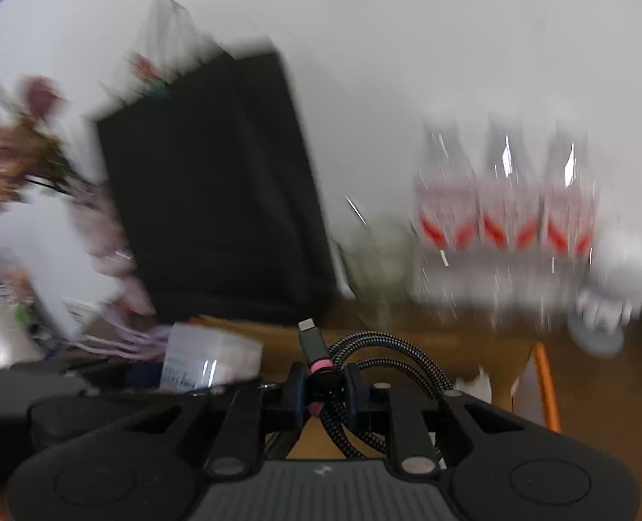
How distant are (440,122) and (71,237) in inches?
34.56

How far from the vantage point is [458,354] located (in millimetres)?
228

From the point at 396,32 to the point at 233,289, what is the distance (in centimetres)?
31.3

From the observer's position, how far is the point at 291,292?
1.032 feet

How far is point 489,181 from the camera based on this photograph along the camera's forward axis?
0.263m

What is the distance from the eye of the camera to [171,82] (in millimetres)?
245

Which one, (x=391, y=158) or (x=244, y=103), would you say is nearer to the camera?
(x=244, y=103)

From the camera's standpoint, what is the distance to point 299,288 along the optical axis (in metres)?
0.328

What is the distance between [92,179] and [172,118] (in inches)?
8.83

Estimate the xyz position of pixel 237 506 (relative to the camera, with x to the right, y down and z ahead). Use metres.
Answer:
(-0.014, 0.040, 0.040)

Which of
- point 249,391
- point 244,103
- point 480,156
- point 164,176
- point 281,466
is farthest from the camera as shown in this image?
point 164,176

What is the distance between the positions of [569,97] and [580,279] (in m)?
0.180

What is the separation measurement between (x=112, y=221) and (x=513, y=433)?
0.495 metres

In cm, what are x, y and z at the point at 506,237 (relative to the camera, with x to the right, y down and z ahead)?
(16.7, -2.4, 26.0)

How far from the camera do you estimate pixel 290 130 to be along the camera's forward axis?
308 mm

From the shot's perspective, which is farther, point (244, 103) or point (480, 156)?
point (480, 156)

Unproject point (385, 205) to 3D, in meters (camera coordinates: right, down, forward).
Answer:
(0.071, -0.062, 0.351)

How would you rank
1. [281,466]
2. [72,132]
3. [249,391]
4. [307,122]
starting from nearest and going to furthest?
[281,466] < [249,391] < [307,122] < [72,132]

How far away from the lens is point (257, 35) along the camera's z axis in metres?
0.289

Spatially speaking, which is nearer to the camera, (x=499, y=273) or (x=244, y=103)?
(x=244, y=103)

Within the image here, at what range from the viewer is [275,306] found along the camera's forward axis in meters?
0.329

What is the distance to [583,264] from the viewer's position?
23.7 centimetres

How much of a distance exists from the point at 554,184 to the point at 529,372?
16.9 cm
